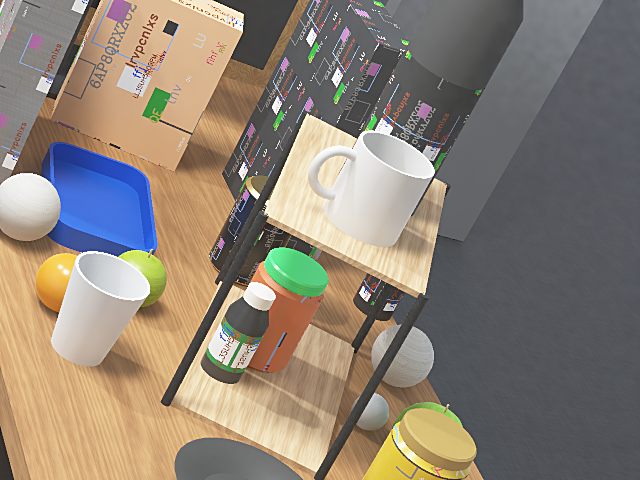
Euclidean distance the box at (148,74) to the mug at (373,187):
0.55 m
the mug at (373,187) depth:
1.78 m
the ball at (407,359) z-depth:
2.05 m
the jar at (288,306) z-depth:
1.93 m
